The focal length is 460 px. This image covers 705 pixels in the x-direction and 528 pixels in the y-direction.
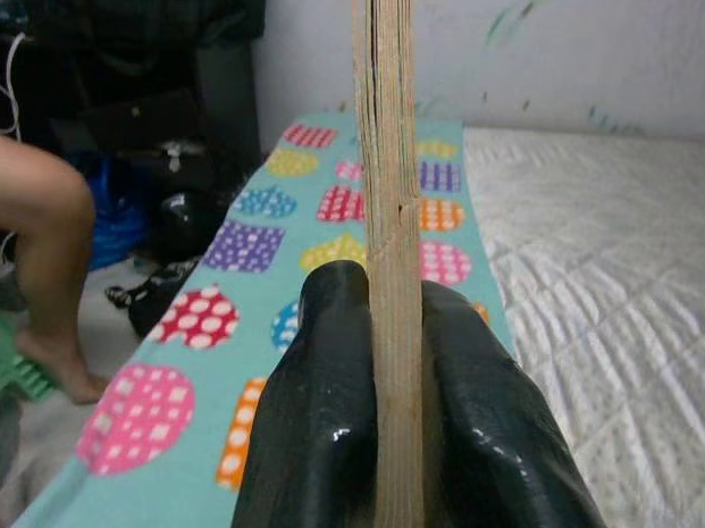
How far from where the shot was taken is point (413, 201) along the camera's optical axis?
7.2 cm

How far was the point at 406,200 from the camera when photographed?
0.07m

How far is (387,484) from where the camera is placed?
0.07 metres

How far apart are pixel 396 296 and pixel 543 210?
91.8 centimetres

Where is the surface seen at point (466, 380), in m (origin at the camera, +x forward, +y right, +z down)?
(0.060, 0.015, 0.015)

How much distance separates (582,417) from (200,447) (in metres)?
0.41

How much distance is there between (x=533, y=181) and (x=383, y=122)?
3.415 feet

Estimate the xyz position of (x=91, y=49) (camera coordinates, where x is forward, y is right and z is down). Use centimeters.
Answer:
(96.8, -54.8, -45.1)

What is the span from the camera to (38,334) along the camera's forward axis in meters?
0.89

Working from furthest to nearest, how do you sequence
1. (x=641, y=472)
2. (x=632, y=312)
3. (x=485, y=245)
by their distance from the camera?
(x=485, y=245) → (x=632, y=312) → (x=641, y=472)

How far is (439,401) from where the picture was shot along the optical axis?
0.198 feet

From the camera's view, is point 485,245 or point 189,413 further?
point 485,245

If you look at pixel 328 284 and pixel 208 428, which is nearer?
pixel 328 284

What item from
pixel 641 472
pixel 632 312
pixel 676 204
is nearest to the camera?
pixel 641 472

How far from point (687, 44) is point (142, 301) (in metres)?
1.53

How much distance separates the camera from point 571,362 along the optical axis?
57.0cm

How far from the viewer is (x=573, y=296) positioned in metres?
0.68

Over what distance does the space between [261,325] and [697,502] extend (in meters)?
0.50

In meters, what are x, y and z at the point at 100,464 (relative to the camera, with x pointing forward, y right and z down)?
(0.453, -0.247, 0.197)

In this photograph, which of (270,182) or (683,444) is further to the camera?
(270,182)

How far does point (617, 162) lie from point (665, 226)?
0.33 m

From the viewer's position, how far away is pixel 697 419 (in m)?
0.50

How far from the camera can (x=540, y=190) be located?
982 millimetres
